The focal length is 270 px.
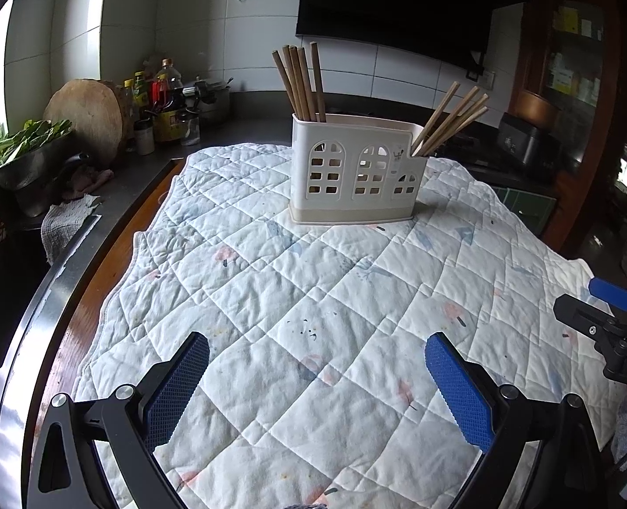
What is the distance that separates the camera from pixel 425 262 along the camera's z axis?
32.7 centimetres

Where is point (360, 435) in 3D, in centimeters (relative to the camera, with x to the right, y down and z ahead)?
(3.4, 13.3, 16.5)

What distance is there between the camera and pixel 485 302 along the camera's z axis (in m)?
0.278

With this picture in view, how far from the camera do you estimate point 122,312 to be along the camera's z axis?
0.229m

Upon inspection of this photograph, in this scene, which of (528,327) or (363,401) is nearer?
(363,401)

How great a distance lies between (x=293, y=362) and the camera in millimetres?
214

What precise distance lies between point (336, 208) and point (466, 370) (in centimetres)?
30.8

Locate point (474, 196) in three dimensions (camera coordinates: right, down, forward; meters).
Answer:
(0.361, -0.133, 0.520)

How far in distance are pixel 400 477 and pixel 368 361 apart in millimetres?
106

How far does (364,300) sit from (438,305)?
0.281ft

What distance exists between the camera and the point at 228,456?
145mm

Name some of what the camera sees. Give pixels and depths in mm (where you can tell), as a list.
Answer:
- round wooden board (88,115)
- quilted cloth (315,291): 278 mm
- cream plastic utensil holder (356,173): 334 mm

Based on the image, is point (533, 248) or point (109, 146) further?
point (109, 146)

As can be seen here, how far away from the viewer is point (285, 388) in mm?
194

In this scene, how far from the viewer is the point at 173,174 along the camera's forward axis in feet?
1.709

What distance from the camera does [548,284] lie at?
12.12 inches

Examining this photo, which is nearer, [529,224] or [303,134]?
[303,134]

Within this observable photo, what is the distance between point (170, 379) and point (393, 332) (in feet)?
0.696
